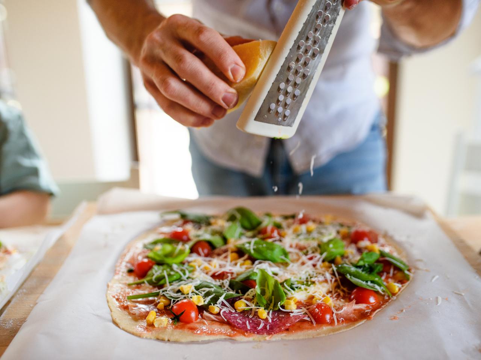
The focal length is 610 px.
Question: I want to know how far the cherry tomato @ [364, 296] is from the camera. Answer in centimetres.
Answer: Approx. 65.9 centimetres.

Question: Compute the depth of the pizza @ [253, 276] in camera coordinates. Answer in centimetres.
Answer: Approx. 67.8 centimetres.

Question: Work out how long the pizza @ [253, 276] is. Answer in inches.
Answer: Approx. 13.6 inches.

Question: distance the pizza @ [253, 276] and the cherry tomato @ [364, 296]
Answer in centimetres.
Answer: Approx. 12.1 centimetres.

